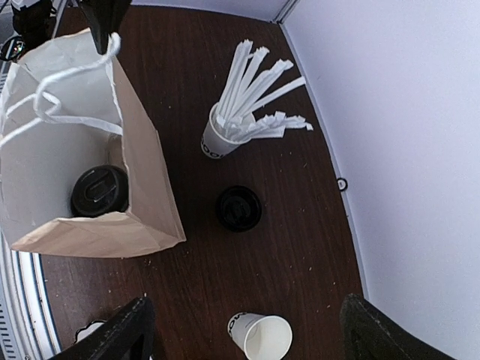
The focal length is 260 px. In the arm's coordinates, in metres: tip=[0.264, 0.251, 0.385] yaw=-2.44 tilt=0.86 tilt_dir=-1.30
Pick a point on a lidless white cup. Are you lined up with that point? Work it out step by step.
Lidless white cup: pixel (264, 337)
Where the gripper would land if lowered straight down: (156, 276)
Offset right in the image ≈ 0.173 m
Offset up in the image ≈ -0.108 m
Image right, in the arm's axes = (cos(yaw), sin(yaw)) = (cos(-2.44), sin(-2.44)) = (-0.764, -0.645)
Image up, in the arm's axes = (-sin(yaw), cos(yaw)) = (0.645, -0.764)
Move = offset right * image right + offset up * image up = 0.173 * (-0.764, -0.645) + (-0.108) * (0.645, -0.764) = (-0.202, -0.029) m
Goal = tip + move = (0.264, 0.251) + (-0.202, -0.029) = (0.062, 0.222) m
Length of the move = sqrt((-0.202)^2 + (-0.029)^2) = 0.204 m
Lined up (within 0.02 m)? 0.204 >= 0.02, so no
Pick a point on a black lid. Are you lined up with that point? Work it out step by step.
Black lid: pixel (238, 206)
Where the gripper would land if lowered straight down: (156, 276)
Offset right in the image ≈ 0.152 m
Offset up in the image ≈ 0.139 m
Image right, in the arm's axes = (cos(yaw), sin(yaw)) = (cos(-2.44), sin(-2.44)) = (-0.764, -0.645)
Image up, in the arm's axes = (-sin(yaw), cos(yaw)) = (0.645, -0.764)
Move = offset right * image right + offset up * image up = 0.152 * (-0.764, -0.645) + 0.139 * (0.645, -0.764) = (-0.026, -0.204) m
Goal = tip + move = (0.264, 0.251) + (-0.026, -0.204) = (0.238, 0.047) m
Length of the move = sqrt((-0.026)^2 + (-0.204)^2) = 0.206 m
Lined up (within 0.02 m)? 0.206 >= 0.02, so no
